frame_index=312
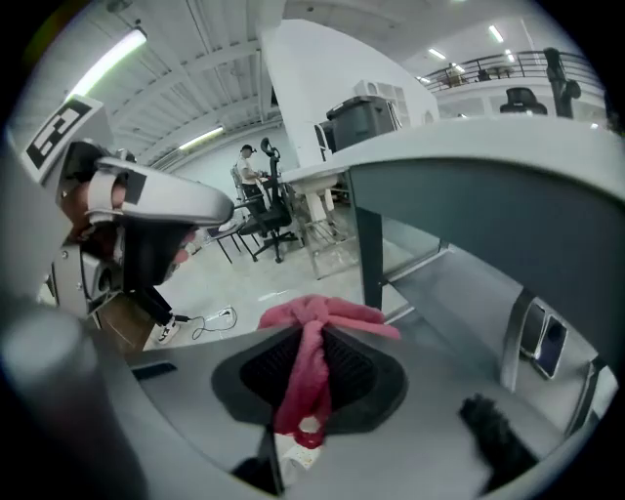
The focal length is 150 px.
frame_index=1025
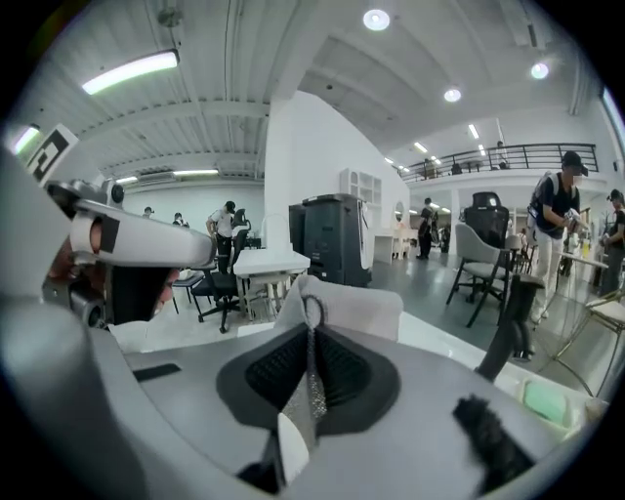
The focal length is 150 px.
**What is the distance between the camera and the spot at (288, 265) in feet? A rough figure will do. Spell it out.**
three feet

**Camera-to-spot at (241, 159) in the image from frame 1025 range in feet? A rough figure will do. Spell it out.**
nine feet

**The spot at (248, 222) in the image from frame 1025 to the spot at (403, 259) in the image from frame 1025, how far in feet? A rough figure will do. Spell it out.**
eleven feet

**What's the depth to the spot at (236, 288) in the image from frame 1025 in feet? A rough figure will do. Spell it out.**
four feet

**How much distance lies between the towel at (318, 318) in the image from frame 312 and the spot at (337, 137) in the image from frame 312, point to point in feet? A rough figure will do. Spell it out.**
five feet

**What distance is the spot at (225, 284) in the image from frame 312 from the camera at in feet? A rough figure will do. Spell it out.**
five feet

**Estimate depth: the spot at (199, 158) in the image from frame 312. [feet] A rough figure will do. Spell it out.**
ten feet

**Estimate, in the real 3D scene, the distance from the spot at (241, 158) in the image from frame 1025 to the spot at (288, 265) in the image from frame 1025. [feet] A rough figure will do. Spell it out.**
eleven feet

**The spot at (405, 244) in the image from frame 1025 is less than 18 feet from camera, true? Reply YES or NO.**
YES

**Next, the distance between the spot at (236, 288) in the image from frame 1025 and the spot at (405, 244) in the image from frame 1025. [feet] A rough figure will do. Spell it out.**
twelve feet

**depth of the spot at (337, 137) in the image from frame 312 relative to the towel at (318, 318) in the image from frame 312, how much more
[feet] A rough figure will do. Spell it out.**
four feet

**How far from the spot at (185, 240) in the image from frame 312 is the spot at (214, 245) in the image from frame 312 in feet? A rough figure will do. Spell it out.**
eleven feet

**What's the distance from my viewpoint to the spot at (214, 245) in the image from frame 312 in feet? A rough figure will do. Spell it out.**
nine feet

